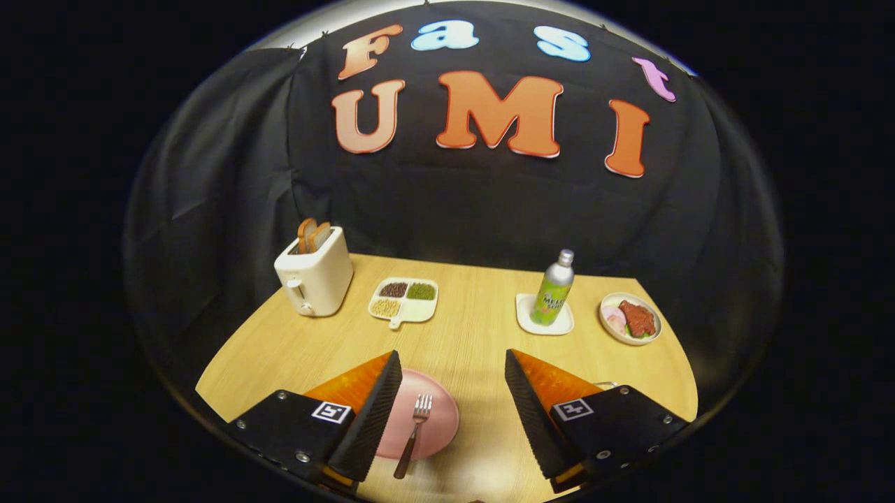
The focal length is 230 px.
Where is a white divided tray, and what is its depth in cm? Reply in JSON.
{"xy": [412, 311], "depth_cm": 50.9}
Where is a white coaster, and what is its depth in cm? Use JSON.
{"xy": [561, 327], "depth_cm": 47.0}
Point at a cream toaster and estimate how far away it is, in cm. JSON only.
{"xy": [314, 276], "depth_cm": 41.4}
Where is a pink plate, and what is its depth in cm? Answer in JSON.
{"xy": [437, 418], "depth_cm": 27.1}
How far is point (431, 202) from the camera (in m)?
0.728
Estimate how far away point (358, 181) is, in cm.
73.2
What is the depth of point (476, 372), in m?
0.373
